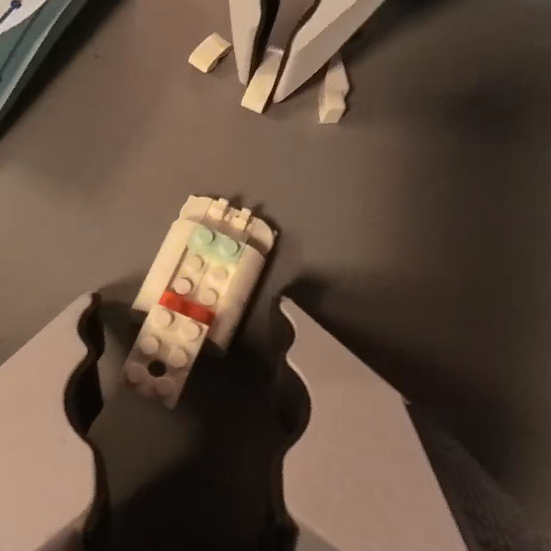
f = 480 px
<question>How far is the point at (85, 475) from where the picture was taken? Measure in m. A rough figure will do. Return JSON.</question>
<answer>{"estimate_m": 0.07}</answer>
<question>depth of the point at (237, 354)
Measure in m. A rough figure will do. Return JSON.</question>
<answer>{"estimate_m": 0.15}</answer>
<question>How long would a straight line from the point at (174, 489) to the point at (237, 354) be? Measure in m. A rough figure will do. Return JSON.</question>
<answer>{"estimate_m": 0.05}</answer>
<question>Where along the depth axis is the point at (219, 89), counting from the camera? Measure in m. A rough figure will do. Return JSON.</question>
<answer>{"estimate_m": 0.19}</answer>
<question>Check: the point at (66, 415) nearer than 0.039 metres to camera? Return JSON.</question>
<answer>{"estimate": false}</answer>
